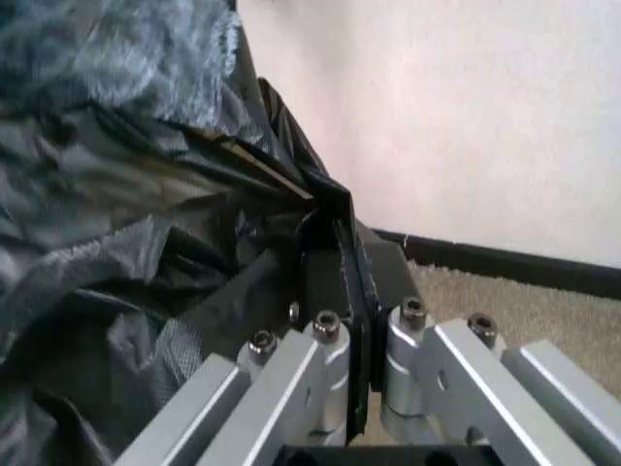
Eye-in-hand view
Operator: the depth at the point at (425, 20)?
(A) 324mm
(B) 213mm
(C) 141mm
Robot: (A) 324mm
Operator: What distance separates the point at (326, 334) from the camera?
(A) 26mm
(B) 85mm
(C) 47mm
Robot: (B) 85mm
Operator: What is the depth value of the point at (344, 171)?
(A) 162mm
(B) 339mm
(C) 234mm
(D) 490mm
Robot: (D) 490mm
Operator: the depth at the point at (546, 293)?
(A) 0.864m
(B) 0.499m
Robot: (B) 0.499m
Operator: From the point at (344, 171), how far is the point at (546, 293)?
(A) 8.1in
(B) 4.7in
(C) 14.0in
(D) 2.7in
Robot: (C) 14.0in
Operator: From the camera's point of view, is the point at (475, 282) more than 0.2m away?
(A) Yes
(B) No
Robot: (A) Yes
